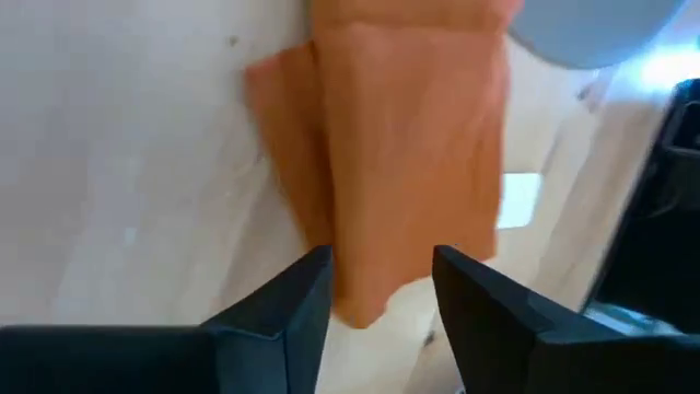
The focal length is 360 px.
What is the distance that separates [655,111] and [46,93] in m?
0.363

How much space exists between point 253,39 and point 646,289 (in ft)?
1.171

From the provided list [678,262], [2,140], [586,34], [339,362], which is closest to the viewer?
[2,140]

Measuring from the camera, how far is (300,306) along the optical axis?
0.066 m

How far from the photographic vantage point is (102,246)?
0.364 ft

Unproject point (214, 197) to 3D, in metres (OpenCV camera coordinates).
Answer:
(-0.049, -0.001, 0.124)

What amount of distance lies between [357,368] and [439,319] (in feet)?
0.183

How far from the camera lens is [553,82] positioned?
200mm

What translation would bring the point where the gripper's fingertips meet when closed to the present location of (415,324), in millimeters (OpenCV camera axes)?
(24, 49, 86)

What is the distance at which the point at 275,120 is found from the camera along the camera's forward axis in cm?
12.5

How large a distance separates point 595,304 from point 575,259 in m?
0.073

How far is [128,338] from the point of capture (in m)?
0.034

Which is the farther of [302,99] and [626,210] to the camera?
[626,210]

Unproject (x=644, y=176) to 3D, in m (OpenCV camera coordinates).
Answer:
(0.239, -0.020, 0.287)

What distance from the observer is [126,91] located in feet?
0.340

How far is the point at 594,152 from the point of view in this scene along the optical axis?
0.793 ft

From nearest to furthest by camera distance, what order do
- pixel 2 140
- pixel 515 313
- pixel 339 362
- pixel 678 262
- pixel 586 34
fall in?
1. pixel 515 313
2. pixel 2 140
3. pixel 339 362
4. pixel 586 34
5. pixel 678 262

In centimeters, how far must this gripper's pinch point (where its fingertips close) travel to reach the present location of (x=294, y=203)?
4.7

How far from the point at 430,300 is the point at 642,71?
222 mm

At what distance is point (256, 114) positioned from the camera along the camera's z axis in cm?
12.2

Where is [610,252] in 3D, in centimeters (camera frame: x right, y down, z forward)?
(21.7, 4.3, 29.5)

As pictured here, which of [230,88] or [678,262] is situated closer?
[230,88]

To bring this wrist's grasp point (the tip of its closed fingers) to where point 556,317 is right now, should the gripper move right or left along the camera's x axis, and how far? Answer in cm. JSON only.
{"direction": "right", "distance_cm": 2.6}

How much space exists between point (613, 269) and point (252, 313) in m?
0.342

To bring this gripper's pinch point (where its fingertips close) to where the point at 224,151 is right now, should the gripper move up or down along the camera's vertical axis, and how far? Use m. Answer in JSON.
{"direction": "up", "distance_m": 0.036}

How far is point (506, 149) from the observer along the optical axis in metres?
0.194

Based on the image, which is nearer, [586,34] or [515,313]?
[515,313]
